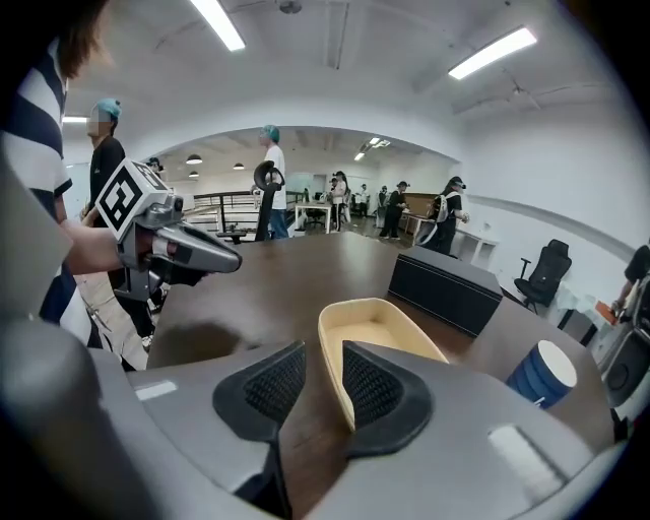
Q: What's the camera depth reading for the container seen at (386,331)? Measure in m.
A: 0.22 m
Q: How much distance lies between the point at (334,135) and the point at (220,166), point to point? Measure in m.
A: 3.62 m
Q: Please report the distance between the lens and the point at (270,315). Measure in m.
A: 0.26 m
